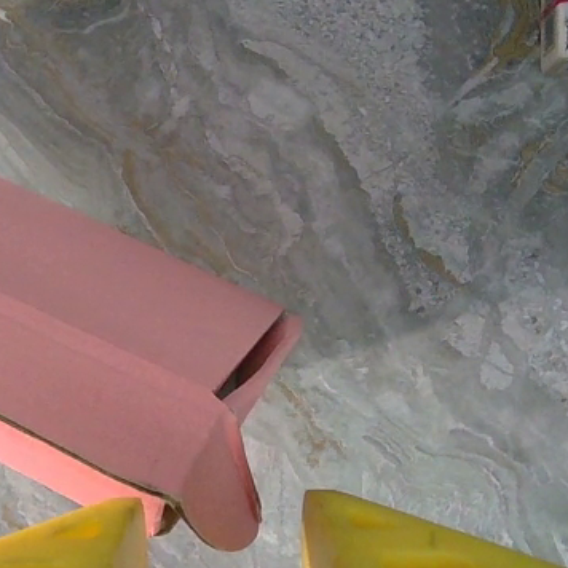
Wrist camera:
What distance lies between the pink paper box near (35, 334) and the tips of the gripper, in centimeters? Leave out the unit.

4.9

